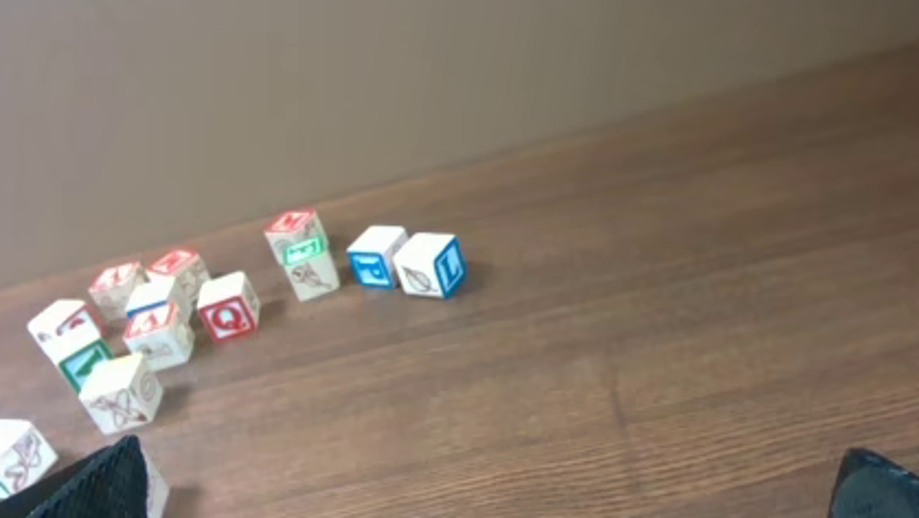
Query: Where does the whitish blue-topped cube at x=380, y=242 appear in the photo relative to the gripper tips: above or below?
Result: above
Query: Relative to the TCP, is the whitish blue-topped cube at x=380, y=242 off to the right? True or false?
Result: false
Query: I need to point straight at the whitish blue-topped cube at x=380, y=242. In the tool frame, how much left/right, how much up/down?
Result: left: 0.074 m; down: 0.137 m
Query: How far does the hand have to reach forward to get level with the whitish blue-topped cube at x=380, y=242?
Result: 0.352 m
